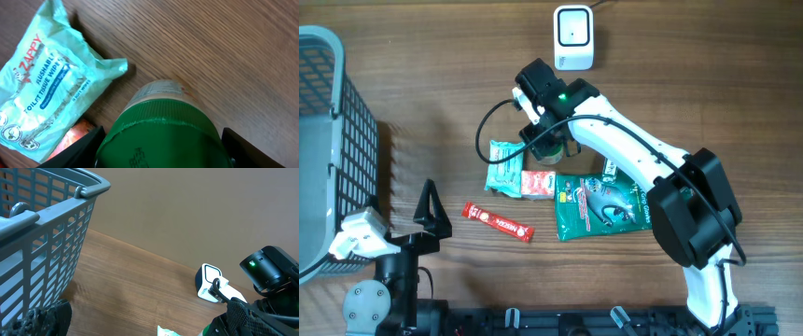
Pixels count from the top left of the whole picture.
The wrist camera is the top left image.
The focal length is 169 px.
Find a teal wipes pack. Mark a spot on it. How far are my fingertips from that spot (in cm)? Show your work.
Where the fingertips would meet: at (162, 135), depth ≈ 9.5 cm
Teal wipes pack: at (43, 85), depth ≈ 12.8 cm
Ahead = object depth - fingertip depth = 12.8 - 9.5 = 3.3 cm
Right of the fingertips ≈ -9.2 cm
Down from the fingertips ≈ -2.6 cm
Distance = √(ahead² + right² + down²) = √(3.3² + (-9.2)² + (-2.6)²) = 10.1 cm
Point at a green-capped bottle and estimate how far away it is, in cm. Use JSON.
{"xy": [164, 132], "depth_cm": 6.8}
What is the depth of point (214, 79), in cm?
15.0
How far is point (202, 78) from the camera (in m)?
0.150
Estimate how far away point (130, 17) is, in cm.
14.4
